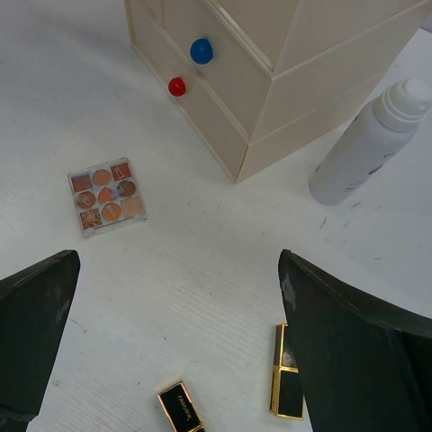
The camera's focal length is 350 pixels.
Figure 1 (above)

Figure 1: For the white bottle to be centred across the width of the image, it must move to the left.
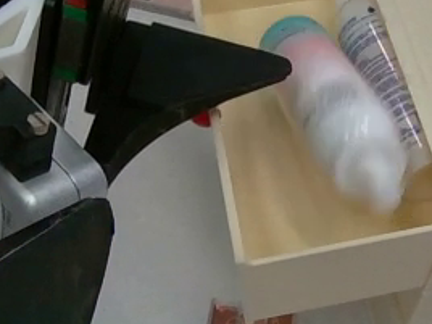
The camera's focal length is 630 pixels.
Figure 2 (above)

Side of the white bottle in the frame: right.
